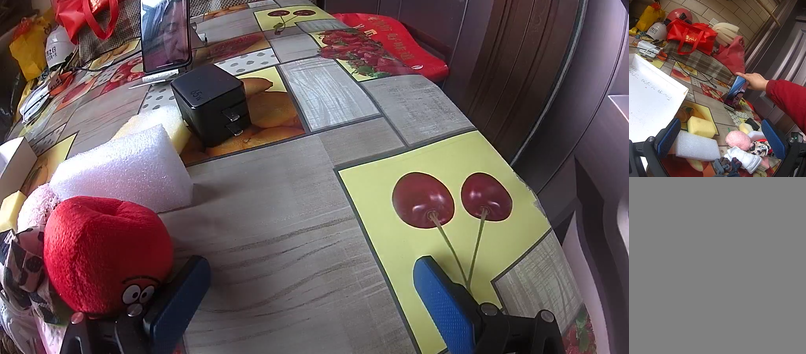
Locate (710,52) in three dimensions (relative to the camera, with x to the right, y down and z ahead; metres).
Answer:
(-0.058, -0.301, 0.773)

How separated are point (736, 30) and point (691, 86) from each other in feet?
2.179

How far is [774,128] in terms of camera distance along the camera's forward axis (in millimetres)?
79

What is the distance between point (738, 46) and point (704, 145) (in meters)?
0.789

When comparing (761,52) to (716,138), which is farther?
(761,52)

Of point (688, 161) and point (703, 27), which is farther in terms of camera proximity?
point (703, 27)

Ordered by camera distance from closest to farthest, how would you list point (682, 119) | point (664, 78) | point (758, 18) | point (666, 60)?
point (682, 119), point (664, 78), point (666, 60), point (758, 18)

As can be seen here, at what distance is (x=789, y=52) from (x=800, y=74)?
31.2cm

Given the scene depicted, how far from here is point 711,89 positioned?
52.1cm

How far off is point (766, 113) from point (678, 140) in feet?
2.731

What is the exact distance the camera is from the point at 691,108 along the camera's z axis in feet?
0.905

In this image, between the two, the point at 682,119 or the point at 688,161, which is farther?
the point at 682,119

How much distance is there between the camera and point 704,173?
4.67 inches

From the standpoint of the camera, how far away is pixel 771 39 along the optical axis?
814 mm

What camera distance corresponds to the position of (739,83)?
1.472ft

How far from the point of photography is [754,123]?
1.210ft

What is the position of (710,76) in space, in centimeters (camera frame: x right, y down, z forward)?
(-5.1, -8.2, 68.0)

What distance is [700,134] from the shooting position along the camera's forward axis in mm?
181

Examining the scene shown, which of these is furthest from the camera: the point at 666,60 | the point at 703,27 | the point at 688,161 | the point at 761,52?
the point at 761,52

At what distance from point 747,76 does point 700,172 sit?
415mm

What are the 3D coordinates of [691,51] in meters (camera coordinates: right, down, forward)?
(-0.180, -0.256, 0.623)

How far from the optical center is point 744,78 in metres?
0.441

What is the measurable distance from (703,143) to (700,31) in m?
0.713
